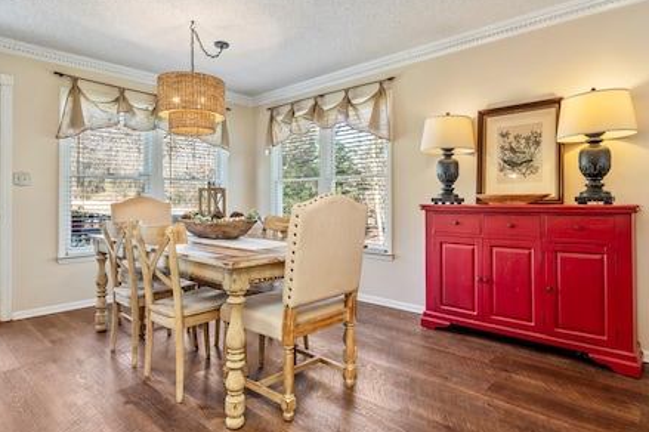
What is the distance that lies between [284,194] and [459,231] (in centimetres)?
255

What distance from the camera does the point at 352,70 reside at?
14.3 feet

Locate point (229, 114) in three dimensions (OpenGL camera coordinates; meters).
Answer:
(-1.23, 1.31, -5.26)

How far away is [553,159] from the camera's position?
312cm

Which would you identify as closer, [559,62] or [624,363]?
[624,363]

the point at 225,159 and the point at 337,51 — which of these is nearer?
the point at 337,51

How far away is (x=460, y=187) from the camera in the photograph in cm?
364

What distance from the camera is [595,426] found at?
1.97 meters

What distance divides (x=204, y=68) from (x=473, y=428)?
4.03m

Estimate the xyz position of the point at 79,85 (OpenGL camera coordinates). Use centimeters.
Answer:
(-241, 128, -396)

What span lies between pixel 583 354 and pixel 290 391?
2053 millimetres

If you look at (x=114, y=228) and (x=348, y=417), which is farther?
(x=114, y=228)

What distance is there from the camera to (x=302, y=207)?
6.38ft

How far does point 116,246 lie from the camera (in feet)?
9.30

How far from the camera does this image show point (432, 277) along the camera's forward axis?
3.44m

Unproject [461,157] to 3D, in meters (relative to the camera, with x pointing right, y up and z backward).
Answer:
(1.21, 0.52, -3.63)

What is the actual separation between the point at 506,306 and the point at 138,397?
8.26 feet

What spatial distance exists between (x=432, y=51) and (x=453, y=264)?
6.44 feet

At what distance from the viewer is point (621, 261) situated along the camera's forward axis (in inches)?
102

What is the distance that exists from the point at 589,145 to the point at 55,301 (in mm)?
4721

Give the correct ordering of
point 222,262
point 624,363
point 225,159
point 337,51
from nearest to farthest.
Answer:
1. point 222,262
2. point 624,363
3. point 337,51
4. point 225,159

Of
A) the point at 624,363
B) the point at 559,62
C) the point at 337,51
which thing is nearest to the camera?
the point at 624,363

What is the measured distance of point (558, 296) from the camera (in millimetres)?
2819
